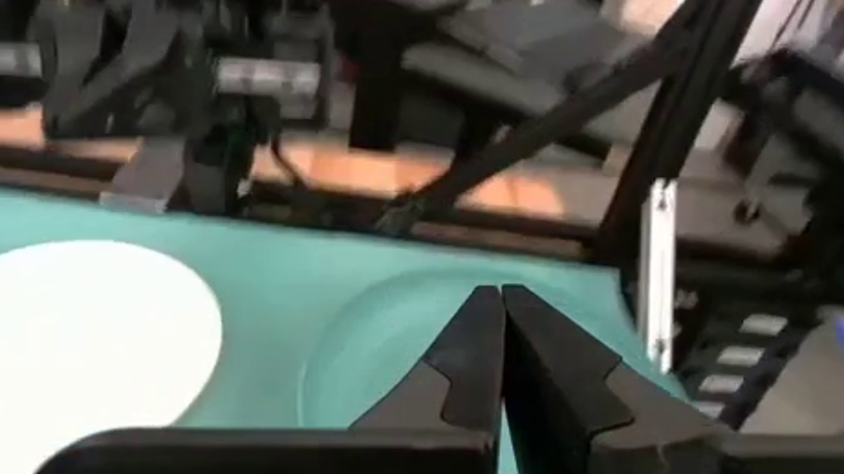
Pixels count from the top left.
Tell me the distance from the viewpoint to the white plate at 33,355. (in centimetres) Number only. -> 35.1
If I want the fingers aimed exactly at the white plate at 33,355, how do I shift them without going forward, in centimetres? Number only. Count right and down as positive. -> (-25.4, 14.9)
